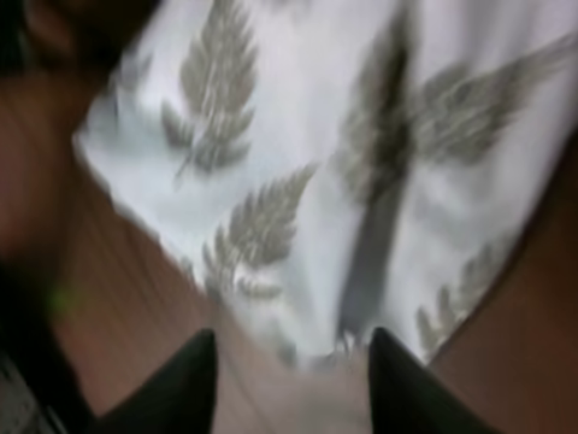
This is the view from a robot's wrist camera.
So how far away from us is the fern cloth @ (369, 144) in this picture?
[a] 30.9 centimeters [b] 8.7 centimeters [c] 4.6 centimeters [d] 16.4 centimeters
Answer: [d] 16.4 centimeters
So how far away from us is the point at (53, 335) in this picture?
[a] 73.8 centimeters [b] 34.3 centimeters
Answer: [b] 34.3 centimeters
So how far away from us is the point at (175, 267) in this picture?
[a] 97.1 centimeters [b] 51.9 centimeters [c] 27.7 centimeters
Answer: [c] 27.7 centimeters
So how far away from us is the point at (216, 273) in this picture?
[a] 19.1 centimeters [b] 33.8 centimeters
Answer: [a] 19.1 centimeters
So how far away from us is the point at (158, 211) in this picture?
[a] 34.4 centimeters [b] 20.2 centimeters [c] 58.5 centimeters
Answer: [b] 20.2 centimeters
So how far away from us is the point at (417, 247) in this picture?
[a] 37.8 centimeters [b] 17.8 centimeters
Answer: [b] 17.8 centimeters
